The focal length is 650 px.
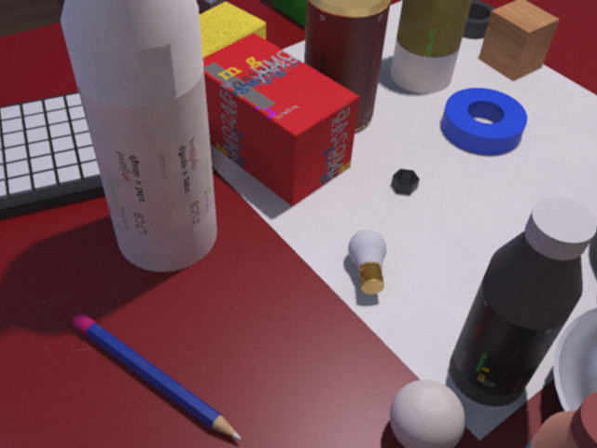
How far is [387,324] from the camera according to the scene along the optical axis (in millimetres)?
451

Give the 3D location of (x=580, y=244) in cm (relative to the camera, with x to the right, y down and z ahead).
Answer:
(13.3, 0.9, 31.1)

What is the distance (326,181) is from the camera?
53.8cm

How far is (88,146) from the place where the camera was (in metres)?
0.539

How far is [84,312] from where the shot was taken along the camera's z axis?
0.448 metres

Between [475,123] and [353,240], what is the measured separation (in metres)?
0.180

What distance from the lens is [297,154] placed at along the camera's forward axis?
1.580 ft

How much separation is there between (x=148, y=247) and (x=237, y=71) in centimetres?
16.1

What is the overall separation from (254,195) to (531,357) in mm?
250

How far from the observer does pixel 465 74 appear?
65.2cm

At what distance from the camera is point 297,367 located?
1.398ft

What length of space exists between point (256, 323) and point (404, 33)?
312 mm

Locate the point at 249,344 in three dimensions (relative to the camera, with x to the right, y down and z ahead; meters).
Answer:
(-0.033, 0.081, 0.436)

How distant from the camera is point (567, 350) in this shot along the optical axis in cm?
41.8

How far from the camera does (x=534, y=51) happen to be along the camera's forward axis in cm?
63.4

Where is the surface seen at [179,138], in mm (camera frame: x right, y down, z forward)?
(-72, -52, 391)
